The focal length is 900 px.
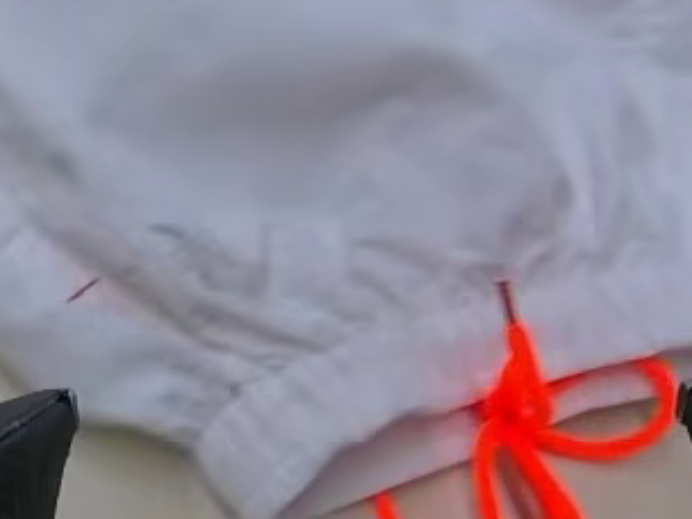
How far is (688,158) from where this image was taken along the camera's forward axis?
250 millimetres

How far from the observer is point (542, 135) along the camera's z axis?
8.90 inches

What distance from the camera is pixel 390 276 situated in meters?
0.203

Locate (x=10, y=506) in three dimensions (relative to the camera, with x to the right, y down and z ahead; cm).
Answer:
(-3.0, 2.2, 7.8)

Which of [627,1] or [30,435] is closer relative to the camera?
[30,435]

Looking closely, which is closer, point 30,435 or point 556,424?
point 30,435

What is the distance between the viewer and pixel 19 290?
7.39 inches

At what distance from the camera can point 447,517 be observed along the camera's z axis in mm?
206

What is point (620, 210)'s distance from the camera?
23.1cm

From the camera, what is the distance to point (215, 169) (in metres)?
0.209

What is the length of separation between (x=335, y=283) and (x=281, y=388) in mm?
26

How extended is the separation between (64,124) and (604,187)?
13.3cm

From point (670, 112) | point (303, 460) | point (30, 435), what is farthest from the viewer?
point (670, 112)

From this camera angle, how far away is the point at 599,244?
0.734 ft

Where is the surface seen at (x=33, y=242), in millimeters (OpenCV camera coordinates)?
(-68, -4, 193)

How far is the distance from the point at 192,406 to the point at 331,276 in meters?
0.042

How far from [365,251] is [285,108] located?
0.134 feet

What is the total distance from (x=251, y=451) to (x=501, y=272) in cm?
7.2

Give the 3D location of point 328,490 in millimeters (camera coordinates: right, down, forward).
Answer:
(-4, 52, 199)

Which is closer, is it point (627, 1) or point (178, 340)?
point (178, 340)

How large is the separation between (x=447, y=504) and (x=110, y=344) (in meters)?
0.085

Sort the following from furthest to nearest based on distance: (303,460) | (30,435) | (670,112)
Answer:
(670,112) → (303,460) → (30,435)

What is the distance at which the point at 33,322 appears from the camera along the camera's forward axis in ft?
0.612
